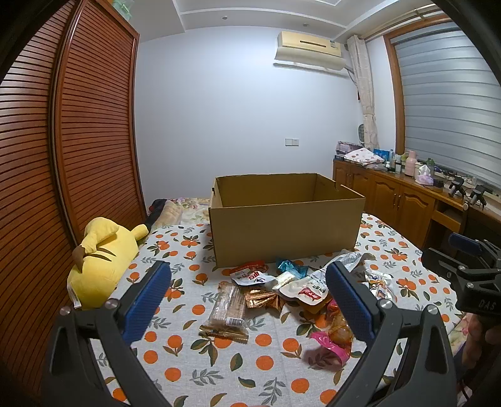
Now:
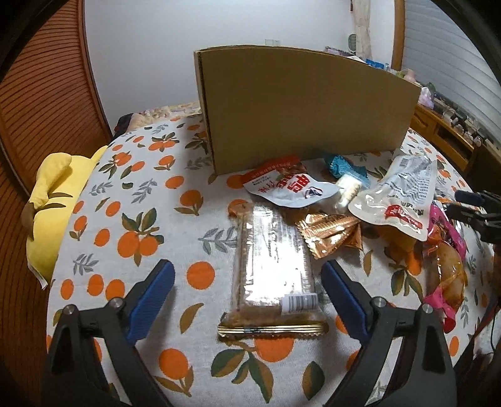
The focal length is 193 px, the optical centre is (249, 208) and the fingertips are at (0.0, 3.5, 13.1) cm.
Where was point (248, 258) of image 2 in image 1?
[218, 303]
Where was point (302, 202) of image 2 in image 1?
[250, 284]
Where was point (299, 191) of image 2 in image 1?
[252, 279]
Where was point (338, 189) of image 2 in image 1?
[273, 279]
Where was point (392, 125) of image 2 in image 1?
[341, 234]
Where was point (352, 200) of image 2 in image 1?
[284, 285]
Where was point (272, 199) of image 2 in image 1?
[238, 282]
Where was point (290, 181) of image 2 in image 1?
[251, 274]
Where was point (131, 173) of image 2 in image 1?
[169, 256]
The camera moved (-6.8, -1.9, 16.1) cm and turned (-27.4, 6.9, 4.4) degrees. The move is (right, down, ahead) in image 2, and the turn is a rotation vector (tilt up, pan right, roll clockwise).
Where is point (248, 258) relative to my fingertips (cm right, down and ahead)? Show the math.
Match in image 1: (218, 303)
Lens distortion: too large to triangulate
Depth ≈ 11.2 cm
Right of the camera = (x - centre x) × depth / focal length = (248 - 249) × 11.2 / 193 = -0.1 cm
Down from the camera = (y - centre y) × depth / focal length = (258 - 208) × 11.2 / 193 = 2.9 cm
Offset = (right, down, depth) - fingertips = (-0.1, 2.9, 11.2) - (0.0, 3.5, 13.1) = (-0.1, -0.6, -1.9) cm
Between the fingers? yes
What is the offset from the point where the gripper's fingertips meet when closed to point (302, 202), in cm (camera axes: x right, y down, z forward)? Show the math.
Match in image 1: (250, 284)
Lens distortion: small
With the camera's turn undone = (250, 284) rotated by (27.4, -6.9, -4.4) degrees = (229, 189)
Shift in x = 229 - 302 = -73 px
Pixels from centre = 229 - 249 = -20 px
Depth = (focal length × move right - pixels from centre × move ahead) / shift = (193 × (-6.8) - (-20) × 16.1) / (-73) = (-1312.4 - (-322)) / (-73) = -990.4 / (-73) = 13.6 cm
Right of the camera ≈ 3.9 cm
Down from the camera ≈ -0.4 cm
Offset = (right, down, depth) - fingertips = (3.9, -0.4, 13.6) - (0.0, 3.5, 13.1) = (3.9, -3.9, 0.5) cm
Between the fingers? no
